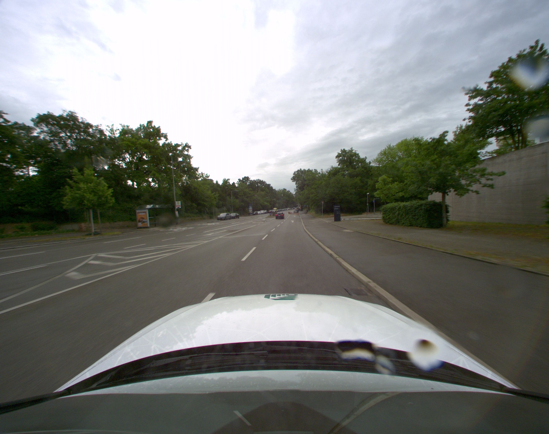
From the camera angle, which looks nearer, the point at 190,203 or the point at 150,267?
the point at 150,267

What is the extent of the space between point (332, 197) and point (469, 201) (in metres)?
25.6

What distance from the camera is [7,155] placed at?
1679cm

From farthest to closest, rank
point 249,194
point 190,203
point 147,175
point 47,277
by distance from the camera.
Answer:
point 249,194 > point 190,203 > point 147,175 > point 47,277

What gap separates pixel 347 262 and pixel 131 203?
3220cm

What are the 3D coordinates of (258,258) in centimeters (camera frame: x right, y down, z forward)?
(-69, 150, 728)

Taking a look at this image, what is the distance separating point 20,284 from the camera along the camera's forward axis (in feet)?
15.5

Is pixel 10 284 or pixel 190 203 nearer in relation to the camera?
pixel 10 284

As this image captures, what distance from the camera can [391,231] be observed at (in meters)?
12.5

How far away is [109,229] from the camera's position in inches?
946

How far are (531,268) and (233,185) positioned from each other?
241ft

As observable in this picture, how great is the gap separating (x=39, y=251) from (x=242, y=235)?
1015 cm

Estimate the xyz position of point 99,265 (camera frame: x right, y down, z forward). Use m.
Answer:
(-5.76, 1.57, 6.60)

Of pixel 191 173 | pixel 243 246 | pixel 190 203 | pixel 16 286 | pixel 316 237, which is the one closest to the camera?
pixel 16 286

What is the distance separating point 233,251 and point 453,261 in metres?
7.42

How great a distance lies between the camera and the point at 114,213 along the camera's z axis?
26.1 m

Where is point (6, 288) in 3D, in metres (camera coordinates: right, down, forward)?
(-6.06, 1.58, 4.57)

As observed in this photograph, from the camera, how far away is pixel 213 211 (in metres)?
53.8

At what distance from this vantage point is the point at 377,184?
2086 centimetres

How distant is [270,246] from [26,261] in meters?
9.09

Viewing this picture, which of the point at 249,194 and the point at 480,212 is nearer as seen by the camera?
the point at 480,212

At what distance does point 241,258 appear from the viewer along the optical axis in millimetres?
7369

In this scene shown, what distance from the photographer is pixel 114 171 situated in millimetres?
25572
